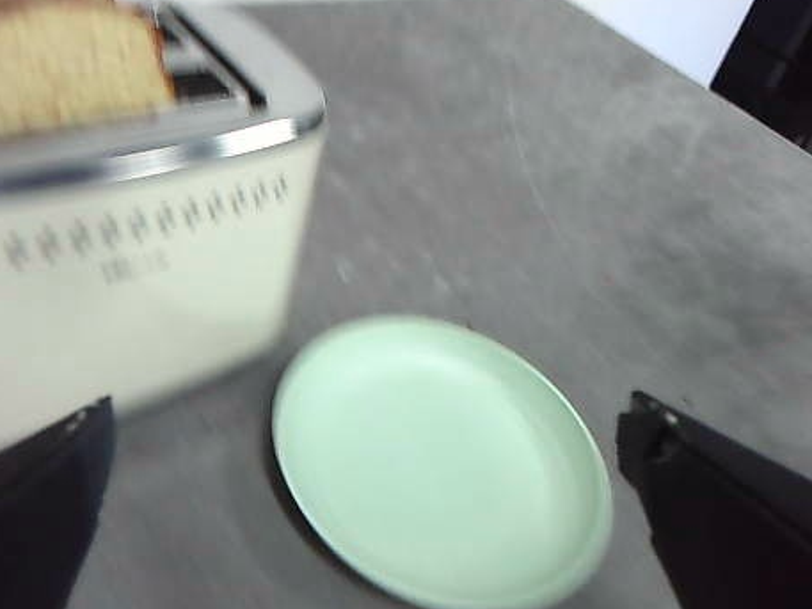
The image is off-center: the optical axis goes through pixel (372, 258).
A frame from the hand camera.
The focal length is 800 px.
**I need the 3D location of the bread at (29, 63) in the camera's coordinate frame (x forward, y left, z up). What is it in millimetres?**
(346, 146, 84)

